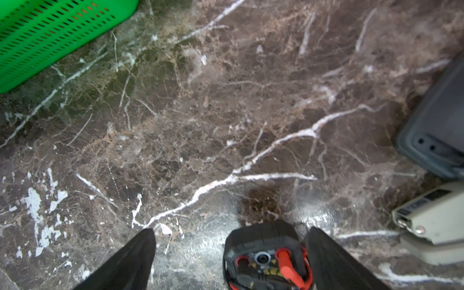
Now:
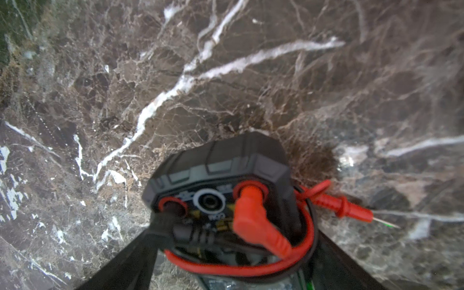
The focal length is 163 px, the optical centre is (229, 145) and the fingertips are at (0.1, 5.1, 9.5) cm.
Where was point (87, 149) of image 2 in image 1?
[146, 205]
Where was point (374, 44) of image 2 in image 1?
[330, 182]
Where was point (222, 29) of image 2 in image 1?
[258, 158]
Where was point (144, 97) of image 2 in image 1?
[202, 181]
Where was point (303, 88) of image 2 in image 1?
[298, 195]
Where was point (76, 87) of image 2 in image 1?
[153, 164]
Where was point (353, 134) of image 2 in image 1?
[323, 223]
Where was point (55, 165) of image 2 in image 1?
[110, 213]
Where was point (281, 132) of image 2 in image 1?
[285, 216]
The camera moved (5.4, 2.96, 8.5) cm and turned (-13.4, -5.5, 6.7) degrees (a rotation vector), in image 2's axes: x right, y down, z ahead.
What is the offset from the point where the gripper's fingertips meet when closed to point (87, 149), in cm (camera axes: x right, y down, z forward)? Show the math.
In image 1: (146, 205)
Lens distortion: small
With the camera's turn undone = (146, 205) rotated by (13.4, 5.5, -6.7) degrees = (174, 170)
Disparity in x = 174 - 87 = 87 px
Pixels from centre = 174 - 229 = -55 px
Depth = (focal length · move right - pixels from centre · move ahead) / disparity = (163 · 5.4 - (-55) · 8.5) / 87 = (880.2 - (-467.5)) / 87 = 1347.7 / 87 = 15.5 cm
Right of the camera = (x - centre x) · depth / focal length = (87 - 229) · 15.5 / 163 = -13.5 cm
Down from the camera = (y - centre y) · depth / focal length = (149 - 145) · 15.5 / 163 = 0.4 cm
From the fingertips = (right, down, depth) - fingertips = (-13.5, 0.4, 15.5) - (0.1, 5.1, 9.5) = (-13.6, -4.7, 6.0) cm
If I closed now, would that point be between the fingertips? no
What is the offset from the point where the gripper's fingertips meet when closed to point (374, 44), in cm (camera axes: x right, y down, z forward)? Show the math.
In image 1: (330, 182)
Lens distortion: small, but non-square pixels can throw off triangulation
Depth ≈ 7.9 cm
Right of the camera ≈ 7.1 cm
Down from the camera ≈ -4.6 cm
From the fingertips = (right, down, depth) - fingertips = (7.1, -4.6, 7.9) - (0.1, 5.1, 9.5) = (7.0, -9.7, -1.6) cm
If I closed now, would that point be between the fingertips? no
